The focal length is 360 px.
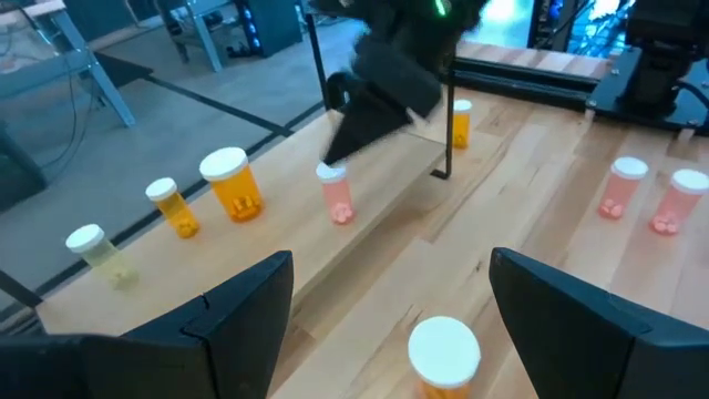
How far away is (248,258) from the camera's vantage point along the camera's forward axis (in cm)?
33.8

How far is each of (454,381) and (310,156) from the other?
0.309 meters

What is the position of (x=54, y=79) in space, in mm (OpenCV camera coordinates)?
(-1951, -795, 2281)

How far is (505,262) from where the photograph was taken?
97mm

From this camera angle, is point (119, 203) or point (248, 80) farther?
point (248, 80)

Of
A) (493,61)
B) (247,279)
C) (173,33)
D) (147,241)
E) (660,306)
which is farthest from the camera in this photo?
(173,33)

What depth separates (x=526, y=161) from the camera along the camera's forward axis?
451mm

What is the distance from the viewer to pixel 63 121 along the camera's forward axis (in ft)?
8.790

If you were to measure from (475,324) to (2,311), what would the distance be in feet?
6.918

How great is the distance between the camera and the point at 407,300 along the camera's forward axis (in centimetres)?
33.2

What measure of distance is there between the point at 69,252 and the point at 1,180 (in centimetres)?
80.2

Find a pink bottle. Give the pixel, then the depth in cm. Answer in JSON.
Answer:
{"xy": [335, 192], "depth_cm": 33.0}

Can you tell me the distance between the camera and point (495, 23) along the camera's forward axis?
2.923 meters

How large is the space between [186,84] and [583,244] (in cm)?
347.1

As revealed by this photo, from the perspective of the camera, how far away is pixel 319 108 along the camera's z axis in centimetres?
246.2

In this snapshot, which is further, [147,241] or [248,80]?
[248,80]

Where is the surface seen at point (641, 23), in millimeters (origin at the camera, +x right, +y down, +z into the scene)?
(321, -202, 401)

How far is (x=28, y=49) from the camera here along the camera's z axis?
87.91 inches
